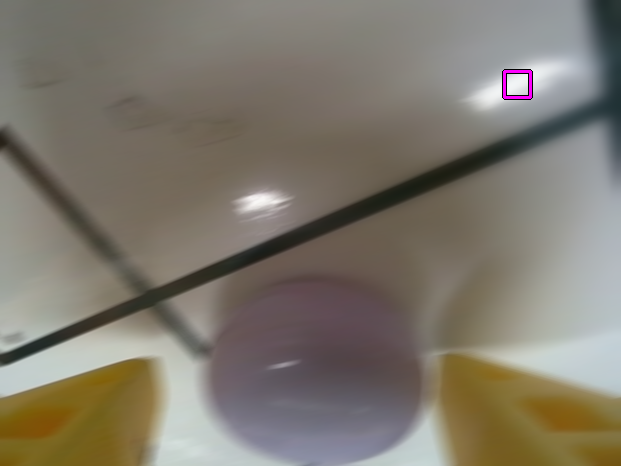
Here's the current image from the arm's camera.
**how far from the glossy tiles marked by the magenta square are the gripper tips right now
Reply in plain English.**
Looks like 2.8 inches.

